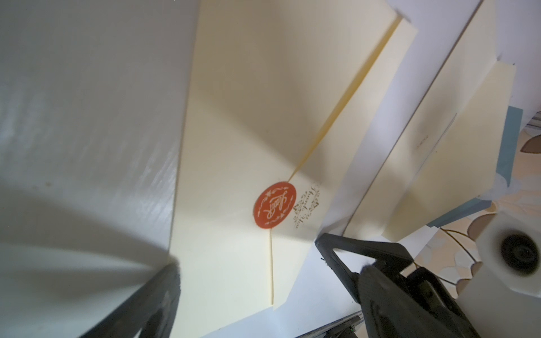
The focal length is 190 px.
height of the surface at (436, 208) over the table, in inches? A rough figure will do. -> It's 1 inch up.
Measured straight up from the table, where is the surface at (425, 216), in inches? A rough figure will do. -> It's 1 inch up.
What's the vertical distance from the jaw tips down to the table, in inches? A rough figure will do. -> I'd estimate 1 inch.
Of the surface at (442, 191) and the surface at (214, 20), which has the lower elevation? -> The surface at (214, 20) is lower.
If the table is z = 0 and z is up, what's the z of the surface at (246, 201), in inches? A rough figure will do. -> It's 0 inches up.
